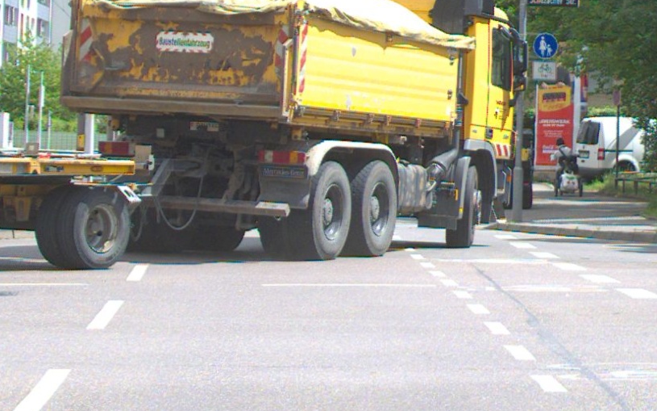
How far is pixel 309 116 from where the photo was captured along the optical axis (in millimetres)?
28232

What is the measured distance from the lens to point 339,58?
2875 cm

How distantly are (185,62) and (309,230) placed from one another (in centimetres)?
217

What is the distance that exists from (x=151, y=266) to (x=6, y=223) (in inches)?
57.8

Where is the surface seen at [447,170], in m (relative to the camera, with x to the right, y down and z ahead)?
(1.39, -0.40, 32.18)

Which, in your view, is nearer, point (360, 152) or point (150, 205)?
point (150, 205)

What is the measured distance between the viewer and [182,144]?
29.1 m

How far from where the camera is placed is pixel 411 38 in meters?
30.5

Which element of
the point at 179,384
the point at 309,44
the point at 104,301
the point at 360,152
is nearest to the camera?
the point at 179,384

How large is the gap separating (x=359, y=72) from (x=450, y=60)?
258cm

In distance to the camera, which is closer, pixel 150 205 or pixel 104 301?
pixel 104 301

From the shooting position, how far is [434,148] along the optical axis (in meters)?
32.2

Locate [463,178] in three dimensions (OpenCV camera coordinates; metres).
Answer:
(1.61, -0.31, 32.92)

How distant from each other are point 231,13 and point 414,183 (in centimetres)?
401

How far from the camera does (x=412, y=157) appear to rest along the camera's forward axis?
105 feet

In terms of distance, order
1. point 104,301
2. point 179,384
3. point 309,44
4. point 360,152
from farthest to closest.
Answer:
1. point 360,152
2. point 309,44
3. point 104,301
4. point 179,384

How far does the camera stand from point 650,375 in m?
15.7

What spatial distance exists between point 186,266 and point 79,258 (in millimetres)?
1297

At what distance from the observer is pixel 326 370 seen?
51.9ft

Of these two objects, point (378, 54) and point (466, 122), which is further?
point (466, 122)

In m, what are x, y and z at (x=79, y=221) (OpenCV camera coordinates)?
(-2.32, 0.15, 25.90)

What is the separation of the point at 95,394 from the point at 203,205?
14572 millimetres

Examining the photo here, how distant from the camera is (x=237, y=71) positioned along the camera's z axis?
92.8 ft
